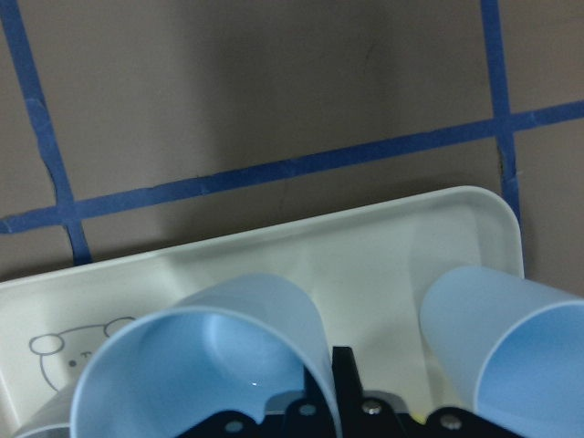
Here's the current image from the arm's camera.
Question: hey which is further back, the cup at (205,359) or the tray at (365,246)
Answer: The tray is the farther one.

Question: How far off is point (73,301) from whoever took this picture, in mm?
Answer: Close to 218 millimetres.

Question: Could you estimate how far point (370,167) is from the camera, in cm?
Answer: Point (370,167) sits about 22.6 centimetres away.

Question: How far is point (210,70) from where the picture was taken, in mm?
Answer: I'd say 208 millimetres.

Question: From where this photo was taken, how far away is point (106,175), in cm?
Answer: It's 21.1 centimetres away.

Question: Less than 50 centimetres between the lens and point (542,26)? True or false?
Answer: True

